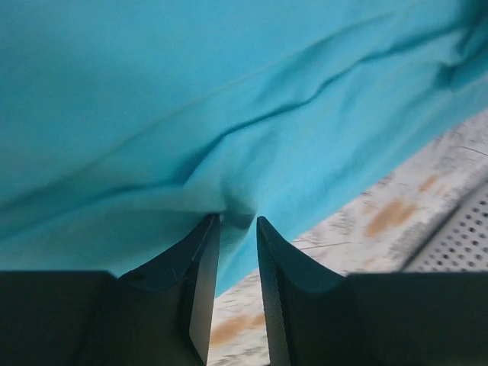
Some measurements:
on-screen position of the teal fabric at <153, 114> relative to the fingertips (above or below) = above
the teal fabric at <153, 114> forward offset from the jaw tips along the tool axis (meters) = 0.007
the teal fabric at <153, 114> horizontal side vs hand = left
